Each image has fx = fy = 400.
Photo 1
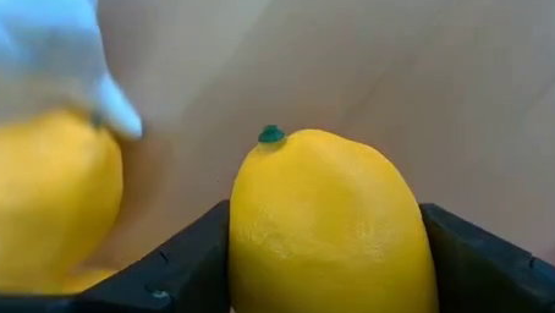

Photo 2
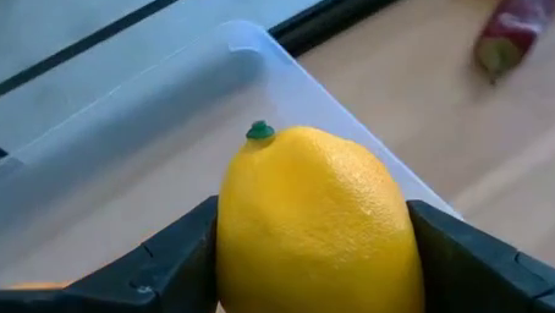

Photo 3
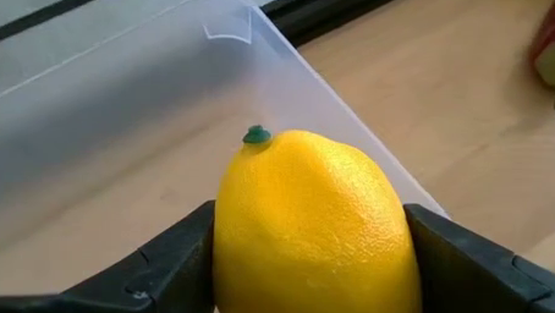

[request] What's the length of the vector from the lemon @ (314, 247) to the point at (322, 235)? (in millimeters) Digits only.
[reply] 3
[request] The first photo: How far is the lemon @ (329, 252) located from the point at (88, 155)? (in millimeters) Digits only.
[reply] 91
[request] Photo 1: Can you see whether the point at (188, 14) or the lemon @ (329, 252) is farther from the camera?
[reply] point at (188, 14)
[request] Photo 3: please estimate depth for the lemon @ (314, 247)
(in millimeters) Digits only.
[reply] 81
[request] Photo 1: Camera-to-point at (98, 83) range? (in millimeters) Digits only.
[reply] 132
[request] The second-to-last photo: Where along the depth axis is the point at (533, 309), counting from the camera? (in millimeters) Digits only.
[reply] 60
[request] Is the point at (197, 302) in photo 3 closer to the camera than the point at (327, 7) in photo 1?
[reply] yep
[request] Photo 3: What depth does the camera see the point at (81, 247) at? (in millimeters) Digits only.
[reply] 177
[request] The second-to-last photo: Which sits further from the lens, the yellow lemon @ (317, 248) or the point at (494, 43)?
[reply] point at (494, 43)
